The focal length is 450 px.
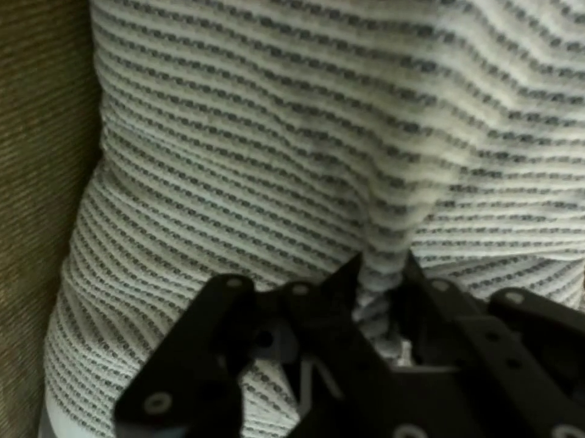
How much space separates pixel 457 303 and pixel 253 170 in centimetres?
8.0

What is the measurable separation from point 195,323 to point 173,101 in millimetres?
85

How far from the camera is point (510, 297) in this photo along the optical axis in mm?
120

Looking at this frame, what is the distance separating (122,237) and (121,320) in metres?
0.037

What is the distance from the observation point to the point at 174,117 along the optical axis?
0.159 metres

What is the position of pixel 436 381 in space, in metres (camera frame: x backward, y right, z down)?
(-0.091, 0.029, 0.033)

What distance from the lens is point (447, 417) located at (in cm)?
8.1

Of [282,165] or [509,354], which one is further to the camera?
[282,165]

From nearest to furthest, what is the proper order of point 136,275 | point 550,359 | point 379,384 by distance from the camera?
point 379,384, point 550,359, point 136,275

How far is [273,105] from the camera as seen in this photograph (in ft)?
0.470

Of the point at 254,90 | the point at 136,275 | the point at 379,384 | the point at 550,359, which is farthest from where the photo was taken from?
the point at 136,275

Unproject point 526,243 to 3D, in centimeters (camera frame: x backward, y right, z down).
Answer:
(-15.4, 8.0, 0.9)

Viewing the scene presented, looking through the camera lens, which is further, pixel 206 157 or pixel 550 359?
pixel 206 157

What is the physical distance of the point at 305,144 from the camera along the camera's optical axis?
146 mm

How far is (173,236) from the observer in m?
0.182

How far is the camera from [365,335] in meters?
0.097

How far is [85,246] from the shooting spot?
206 mm

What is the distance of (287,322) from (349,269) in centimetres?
4.5

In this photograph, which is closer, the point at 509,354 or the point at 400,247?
the point at 509,354

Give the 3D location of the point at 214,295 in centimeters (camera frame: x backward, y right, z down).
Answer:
(-12.0, -2.1, 2.0)

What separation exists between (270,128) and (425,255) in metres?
0.069

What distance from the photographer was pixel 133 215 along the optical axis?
188 millimetres
